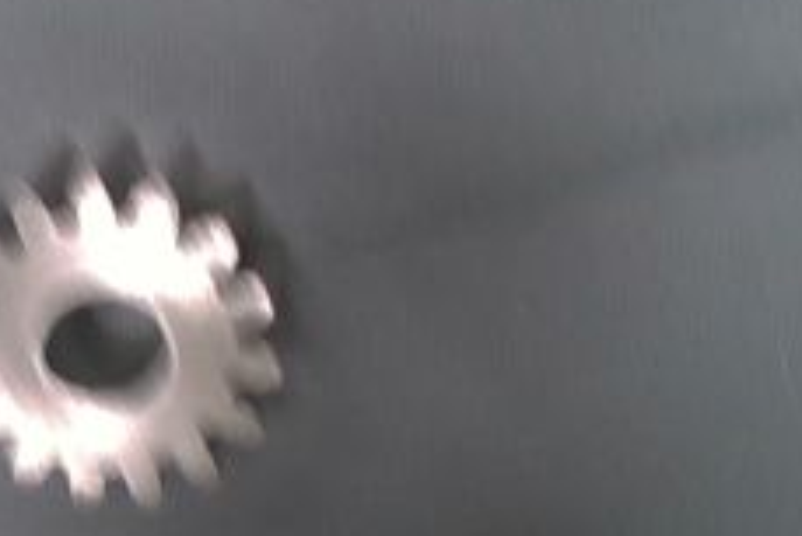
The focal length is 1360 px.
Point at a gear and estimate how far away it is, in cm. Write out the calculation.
Location: (145, 275)
Edge pixels: (105, 187), (105, 481)
Span in the image = 481 − 187 = 294 px
True span ≈ 3.7 cm
Depth = focal length × true span ÷ span in the image = 1360 × 3.7 ÷ 294 = 17.1 cm
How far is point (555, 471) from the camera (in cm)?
19.0
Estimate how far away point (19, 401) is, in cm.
16.4
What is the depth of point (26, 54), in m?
0.171
